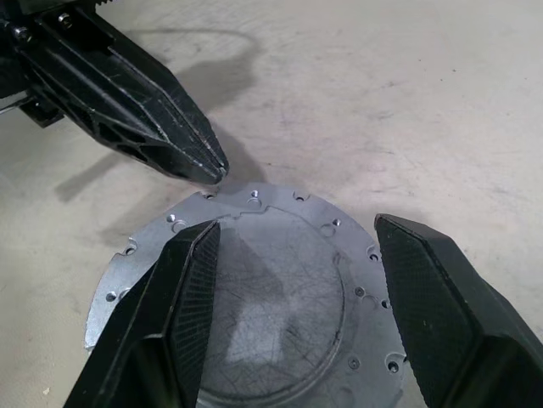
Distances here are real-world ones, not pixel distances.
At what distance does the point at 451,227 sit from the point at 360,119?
74 millimetres

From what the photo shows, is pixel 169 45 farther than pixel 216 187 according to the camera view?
Yes

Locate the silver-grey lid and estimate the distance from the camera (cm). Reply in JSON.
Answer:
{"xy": [273, 299], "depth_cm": 9.9}

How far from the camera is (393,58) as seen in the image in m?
0.216

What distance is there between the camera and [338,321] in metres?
0.095

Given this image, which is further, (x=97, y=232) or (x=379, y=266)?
(x=97, y=232)

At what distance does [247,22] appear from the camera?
0.245 meters

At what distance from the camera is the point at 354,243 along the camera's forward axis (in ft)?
0.365

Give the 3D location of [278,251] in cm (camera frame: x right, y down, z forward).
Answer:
(0.4, 1.6, 10.9)

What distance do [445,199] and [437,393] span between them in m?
0.104

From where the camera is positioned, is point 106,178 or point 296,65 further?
point 296,65

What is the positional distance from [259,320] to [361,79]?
0.535 feet

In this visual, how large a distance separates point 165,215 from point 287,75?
0.429ft

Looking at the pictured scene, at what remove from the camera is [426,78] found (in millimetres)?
203

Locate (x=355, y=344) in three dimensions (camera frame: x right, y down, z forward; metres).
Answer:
(0.024, 0.039, 0.091)

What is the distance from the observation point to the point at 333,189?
0.153m

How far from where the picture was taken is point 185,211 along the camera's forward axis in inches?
4.62

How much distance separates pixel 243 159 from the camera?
0.164 meters
